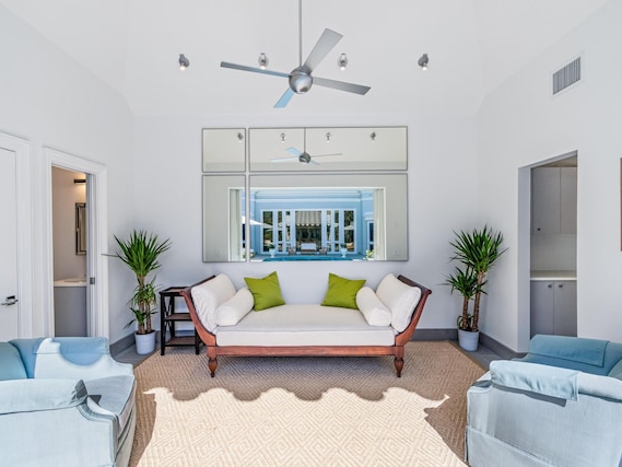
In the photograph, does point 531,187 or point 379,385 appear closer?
point 379,385

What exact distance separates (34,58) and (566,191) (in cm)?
574

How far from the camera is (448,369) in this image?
328 cm

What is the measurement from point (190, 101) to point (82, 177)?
6.12 ft

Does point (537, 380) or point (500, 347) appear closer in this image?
point (537, 380)

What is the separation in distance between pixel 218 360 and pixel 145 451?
4.75 feet

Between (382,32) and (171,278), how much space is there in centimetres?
405

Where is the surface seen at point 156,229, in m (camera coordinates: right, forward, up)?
(-2.12, 4.22, 0.06)

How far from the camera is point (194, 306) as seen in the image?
3.18 metres

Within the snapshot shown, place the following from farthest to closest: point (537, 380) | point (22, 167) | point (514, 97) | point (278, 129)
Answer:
point (278, 129) → point (514, 97) → point (22, 167) → point (537, 380)

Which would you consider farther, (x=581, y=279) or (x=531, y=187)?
(x=531, y=187)

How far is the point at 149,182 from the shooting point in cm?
422

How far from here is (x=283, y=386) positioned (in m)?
2.91

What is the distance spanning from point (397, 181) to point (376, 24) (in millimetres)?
1860

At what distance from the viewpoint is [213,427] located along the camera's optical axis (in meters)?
2.32

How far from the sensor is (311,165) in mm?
4262

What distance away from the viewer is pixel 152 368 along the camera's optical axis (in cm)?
334

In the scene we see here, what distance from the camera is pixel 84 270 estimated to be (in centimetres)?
433

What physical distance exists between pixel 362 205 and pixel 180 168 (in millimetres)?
2583

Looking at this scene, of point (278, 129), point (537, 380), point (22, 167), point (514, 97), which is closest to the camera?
point (537, 380)

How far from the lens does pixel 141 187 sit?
166 inches

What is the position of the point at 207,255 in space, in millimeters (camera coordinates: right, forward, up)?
(-1436, 4243, -302)

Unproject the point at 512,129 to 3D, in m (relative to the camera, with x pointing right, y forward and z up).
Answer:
(2.31, 3.53, 1.19)
